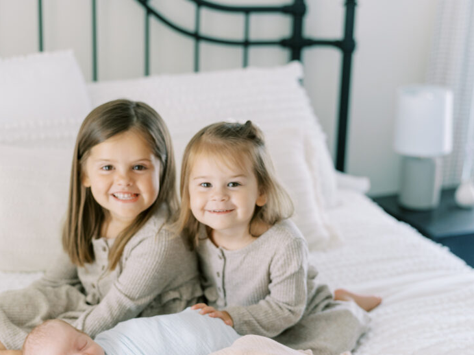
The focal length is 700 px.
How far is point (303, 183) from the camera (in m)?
1.995
